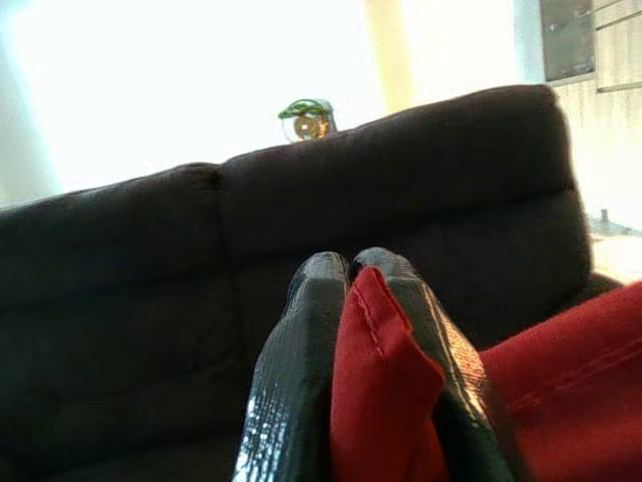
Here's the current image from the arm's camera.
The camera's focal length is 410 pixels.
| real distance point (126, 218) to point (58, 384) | 34.5 cm |
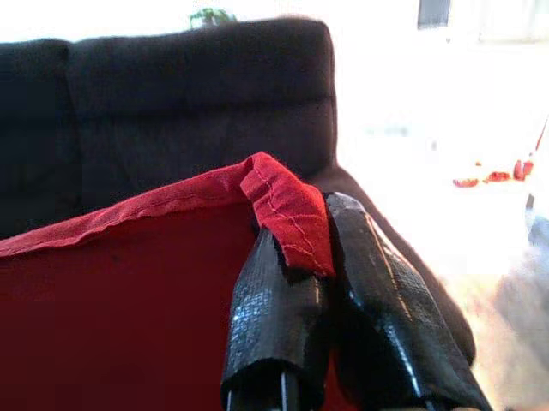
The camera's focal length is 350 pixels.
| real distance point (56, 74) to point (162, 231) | 96.7 cm |
